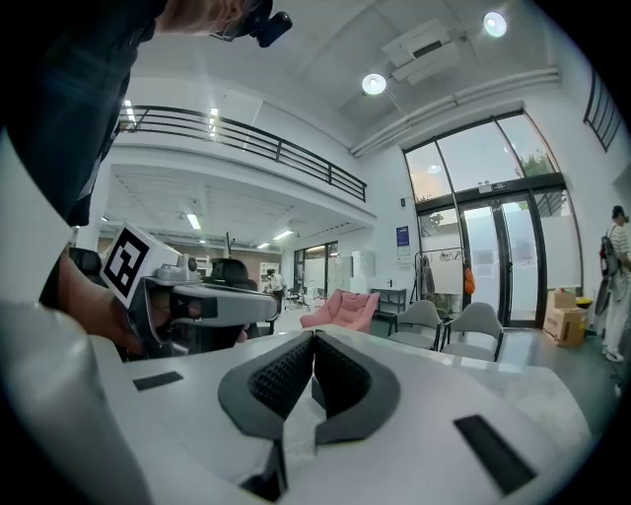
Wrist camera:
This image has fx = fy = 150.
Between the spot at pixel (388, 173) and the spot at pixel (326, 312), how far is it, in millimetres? Between the spot at pixel (326, 312) and the spot at pixel (388, 173), the distance is 3863 millimetres.
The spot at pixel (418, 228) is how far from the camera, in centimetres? The distance from the camera to the spot at pixel (418, 228) is 303.3 centimetres.
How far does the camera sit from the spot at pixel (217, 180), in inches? Relative to the camera, the spot at pixel (217, 180) sits at a depth of 73.1 inches.
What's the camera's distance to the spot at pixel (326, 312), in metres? From the viewpoint of this photo, the spot at pixel (326, 312) is 1.718 metres away.
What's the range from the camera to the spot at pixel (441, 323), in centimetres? The spot at pixel (441, 323) is at a depth of 108.5 centimetres.
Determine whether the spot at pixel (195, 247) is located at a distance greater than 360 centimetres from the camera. Yep.
